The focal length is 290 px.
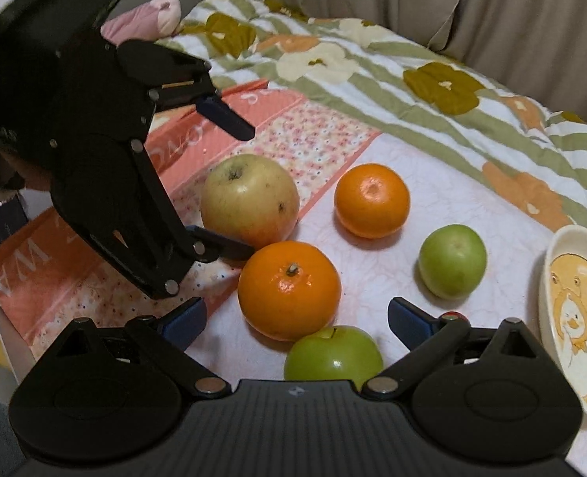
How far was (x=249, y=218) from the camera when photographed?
7.18 inches

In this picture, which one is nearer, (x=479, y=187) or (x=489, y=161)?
(x=479, y=187)

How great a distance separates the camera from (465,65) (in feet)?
2.998

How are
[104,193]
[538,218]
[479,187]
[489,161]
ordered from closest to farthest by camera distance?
[104,193] < [479,187] < [538,218] < [489,161]

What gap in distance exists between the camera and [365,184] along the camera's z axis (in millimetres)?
205

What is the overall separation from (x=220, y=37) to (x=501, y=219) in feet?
3.392

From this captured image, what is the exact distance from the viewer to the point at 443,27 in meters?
0.770

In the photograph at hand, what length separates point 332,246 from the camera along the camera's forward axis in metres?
0.226

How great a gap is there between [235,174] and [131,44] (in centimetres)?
11.3

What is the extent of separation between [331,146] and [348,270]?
0.143 meters

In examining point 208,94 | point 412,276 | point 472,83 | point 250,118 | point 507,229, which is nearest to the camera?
point 208,94

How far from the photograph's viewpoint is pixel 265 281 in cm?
16.2

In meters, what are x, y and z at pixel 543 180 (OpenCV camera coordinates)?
(0.619, -0.137, 0.517)

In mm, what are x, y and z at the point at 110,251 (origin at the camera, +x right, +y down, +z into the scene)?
(-84, 6, 116)

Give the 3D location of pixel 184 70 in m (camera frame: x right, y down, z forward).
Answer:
(-0.075, -0.114, 0.168)

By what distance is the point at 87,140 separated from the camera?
0.107m

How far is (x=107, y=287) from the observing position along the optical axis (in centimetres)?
20.0

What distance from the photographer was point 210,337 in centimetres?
18.4

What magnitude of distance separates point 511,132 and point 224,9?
114.0 centimetres

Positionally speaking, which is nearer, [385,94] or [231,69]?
[385,94]

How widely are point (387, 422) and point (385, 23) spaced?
1.401 meters

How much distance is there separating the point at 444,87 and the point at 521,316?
2.558 ft

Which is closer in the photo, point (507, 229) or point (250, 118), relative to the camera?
point (507, 229)
